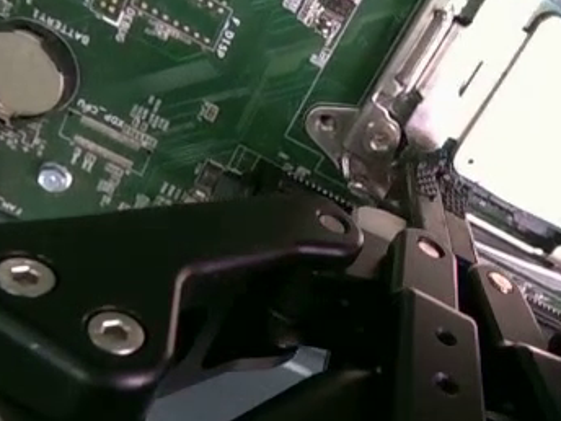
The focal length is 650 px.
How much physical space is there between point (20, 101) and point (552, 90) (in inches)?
4.77

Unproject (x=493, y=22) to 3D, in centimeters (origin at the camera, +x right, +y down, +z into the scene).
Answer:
(4.6, -4.1, 13.6)

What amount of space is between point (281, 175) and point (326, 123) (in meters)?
0.018

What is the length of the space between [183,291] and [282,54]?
3.15 inches

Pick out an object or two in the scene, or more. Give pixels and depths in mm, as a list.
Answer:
- green motherboard (245,15): 149 mm
- round coin battery (20,70): 154 mm

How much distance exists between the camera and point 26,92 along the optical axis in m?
0.156

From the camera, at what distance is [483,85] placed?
14.3cm

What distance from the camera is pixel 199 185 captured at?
0.169m

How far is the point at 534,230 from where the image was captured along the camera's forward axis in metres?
0.162

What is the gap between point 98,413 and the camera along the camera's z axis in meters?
0.072

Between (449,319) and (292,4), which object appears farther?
(292,4)

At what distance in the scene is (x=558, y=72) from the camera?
0.454 ft

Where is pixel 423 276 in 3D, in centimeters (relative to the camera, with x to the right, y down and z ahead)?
(2.4, 1.1, 10.8)

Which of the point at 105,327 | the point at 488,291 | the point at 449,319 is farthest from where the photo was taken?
the point at 488,291

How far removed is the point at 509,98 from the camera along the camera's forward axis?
142mm

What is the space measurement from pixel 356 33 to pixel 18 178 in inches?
3.64

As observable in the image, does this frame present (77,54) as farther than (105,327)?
Yes

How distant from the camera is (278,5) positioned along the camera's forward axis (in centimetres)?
14.7
